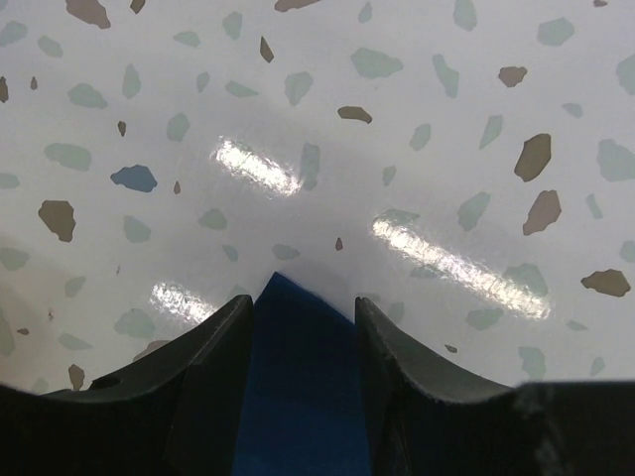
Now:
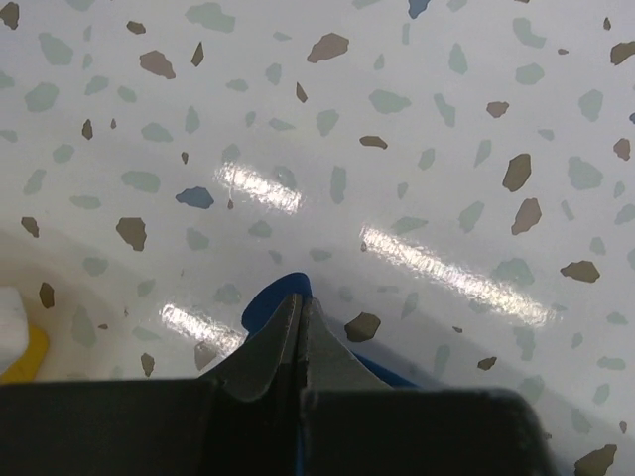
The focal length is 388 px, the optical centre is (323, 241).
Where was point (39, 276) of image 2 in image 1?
out of view
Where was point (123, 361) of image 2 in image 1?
[47, 373]
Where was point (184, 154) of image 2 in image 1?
[121, 123]
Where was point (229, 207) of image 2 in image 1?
[176, 191]
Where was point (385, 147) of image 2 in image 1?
[369, 121]
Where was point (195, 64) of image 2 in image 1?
[135, 11]
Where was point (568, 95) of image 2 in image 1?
[603, 60]
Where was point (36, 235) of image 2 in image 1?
out of view
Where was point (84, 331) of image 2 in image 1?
[0, 337]
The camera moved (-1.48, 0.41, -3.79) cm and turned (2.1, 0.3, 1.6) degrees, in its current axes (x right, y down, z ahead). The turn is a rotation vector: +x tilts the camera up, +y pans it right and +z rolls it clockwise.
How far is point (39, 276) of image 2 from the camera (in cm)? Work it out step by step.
In image 1: out of view, so can't triangulate
Depth by eye ≈ 20.6 cm
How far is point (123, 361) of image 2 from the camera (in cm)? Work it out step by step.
In image 1: (47, 373)
Lens distortion: small
Without the rotation = (47, 373) rotated by (-2.1, -0.3, -1.6) degrees = (44, 397)
Disparity in x = 44 - 123 = -79 px
Pixels from centre = 44 - 323 = -279 px
Depth = (focal length × move right - pixels from centre × move ahead) / disparity = (388 × (-1.48) - (-279) × (-3.79)) / (-79) = (-574.24 - 1057.41) / (-79) = -1631.65 / (-79) = 20.7 cm
